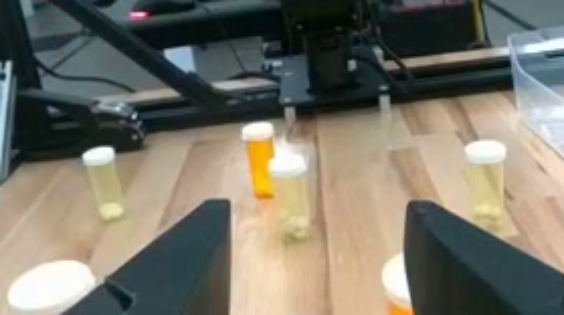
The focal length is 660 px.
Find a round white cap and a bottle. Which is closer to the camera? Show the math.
Round white cap: at (492, 156), depth: about 44.4 cm
Bottle: at (100, 158), depth: about 56.8 cm
Compare the depths: 44.4 < 56.8
Answer: round white cap
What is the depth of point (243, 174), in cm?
61.0
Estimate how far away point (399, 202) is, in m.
0.51
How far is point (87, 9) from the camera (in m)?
0.74
